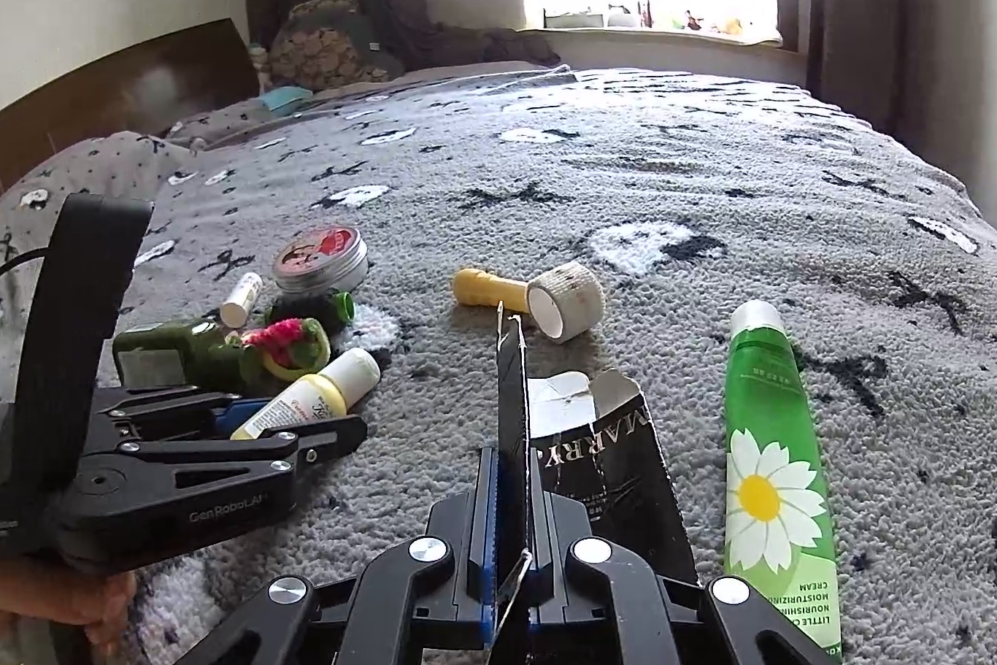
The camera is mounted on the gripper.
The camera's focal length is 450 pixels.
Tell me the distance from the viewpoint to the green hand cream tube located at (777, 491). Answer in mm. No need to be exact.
130
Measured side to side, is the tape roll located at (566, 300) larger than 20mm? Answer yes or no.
Yes
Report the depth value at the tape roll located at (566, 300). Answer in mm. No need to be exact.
205
